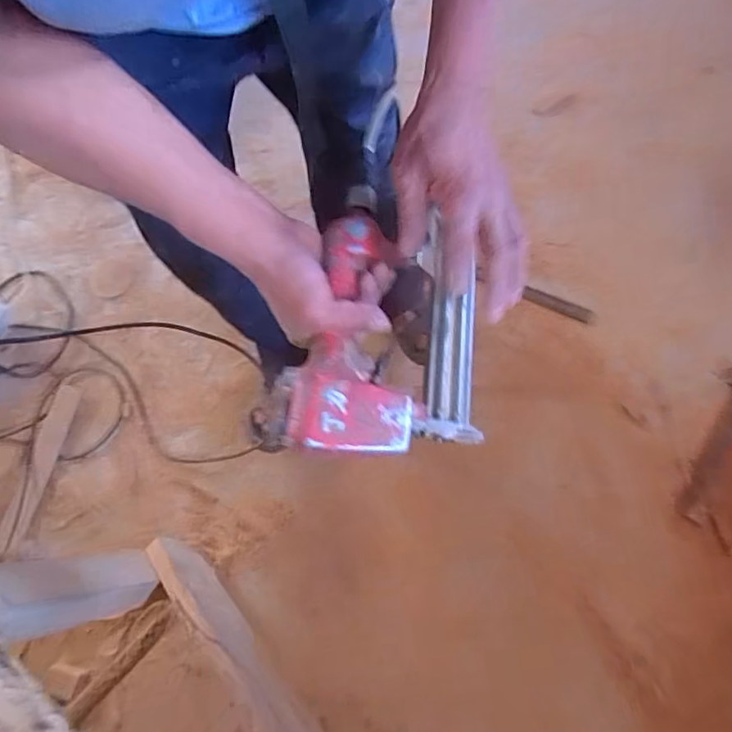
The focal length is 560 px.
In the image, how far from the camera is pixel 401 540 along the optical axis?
1026 mm

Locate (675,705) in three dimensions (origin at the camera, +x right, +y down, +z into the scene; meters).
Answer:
(0.515, 0.561, 0.943)

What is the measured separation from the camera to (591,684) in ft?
3.141

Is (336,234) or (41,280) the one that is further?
(41,280)

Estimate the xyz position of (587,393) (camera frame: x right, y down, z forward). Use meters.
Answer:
(0.454, 0.054, 1.124)

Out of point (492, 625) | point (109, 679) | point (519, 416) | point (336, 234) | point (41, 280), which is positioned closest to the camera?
point (336, 234)

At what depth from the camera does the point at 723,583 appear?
0.994 m

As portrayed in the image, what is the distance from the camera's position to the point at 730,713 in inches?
36.83

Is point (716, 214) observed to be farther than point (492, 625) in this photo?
Yes

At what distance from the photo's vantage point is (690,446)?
1.065m

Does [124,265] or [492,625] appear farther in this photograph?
[124,265]

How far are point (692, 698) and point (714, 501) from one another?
33.0 centimetres

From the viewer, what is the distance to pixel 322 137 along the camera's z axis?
675 millimetres

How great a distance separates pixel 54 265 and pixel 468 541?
1.110m

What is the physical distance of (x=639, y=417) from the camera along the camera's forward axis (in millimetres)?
1103

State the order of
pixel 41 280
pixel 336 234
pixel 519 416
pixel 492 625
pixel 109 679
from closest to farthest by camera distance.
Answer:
1. pixel 336 234
2. pixel 109 679
3. pixel 492 625
4. pixel 519 416
5. pixel 41 280

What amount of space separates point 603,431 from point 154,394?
931mm

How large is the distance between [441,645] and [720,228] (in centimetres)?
120.0

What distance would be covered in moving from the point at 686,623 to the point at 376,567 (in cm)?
55.2

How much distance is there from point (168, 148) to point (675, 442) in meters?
1.054

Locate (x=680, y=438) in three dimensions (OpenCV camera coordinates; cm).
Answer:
(61.6, 14.0, 107.2)

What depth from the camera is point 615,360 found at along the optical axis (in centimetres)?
114.6

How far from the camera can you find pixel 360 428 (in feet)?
1.384
